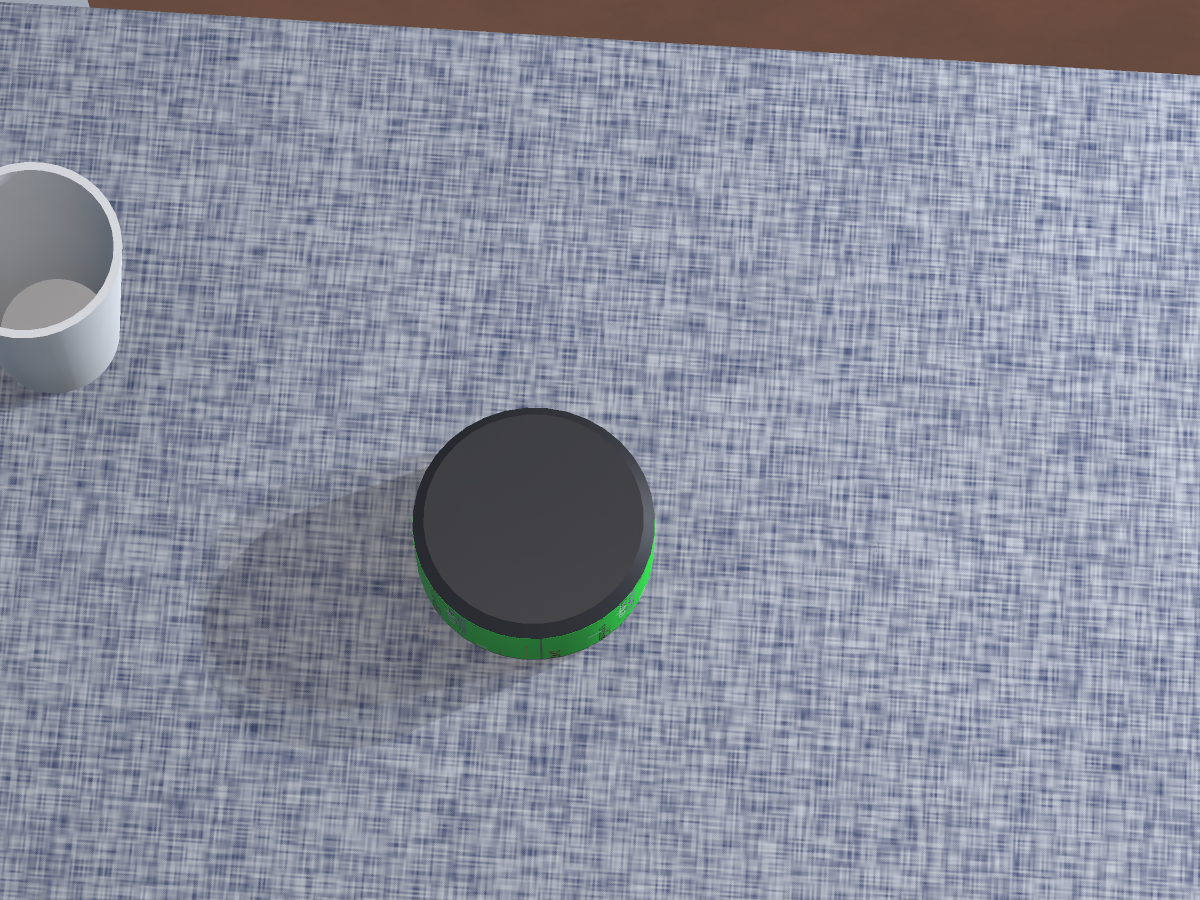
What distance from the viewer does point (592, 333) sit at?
1506mm

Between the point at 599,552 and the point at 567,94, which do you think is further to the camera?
the point at 567,94

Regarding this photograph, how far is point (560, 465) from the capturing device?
4.765 feet

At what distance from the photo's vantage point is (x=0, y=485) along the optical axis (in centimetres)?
148.7

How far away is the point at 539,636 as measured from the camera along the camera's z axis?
4.711ft

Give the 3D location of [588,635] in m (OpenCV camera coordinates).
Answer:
(-0.004, 0.065, 1.449)

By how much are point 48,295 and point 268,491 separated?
11.0 cm

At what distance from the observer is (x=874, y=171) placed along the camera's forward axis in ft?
5.010

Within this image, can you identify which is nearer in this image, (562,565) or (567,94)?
(562,565)

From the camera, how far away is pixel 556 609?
4.709 feet

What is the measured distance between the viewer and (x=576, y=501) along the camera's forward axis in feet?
4.751

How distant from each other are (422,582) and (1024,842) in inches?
9.06

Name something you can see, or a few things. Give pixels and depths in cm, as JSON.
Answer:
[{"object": "can", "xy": [534, 533], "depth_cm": 144.4}]

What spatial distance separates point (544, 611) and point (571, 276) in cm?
14.3

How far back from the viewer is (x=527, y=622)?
4.704 feet

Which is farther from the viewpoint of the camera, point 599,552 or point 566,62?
point 566,62

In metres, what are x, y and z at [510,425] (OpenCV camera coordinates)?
(-0.031, -0.009, 1.457)

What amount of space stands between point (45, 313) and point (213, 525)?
0.102 m
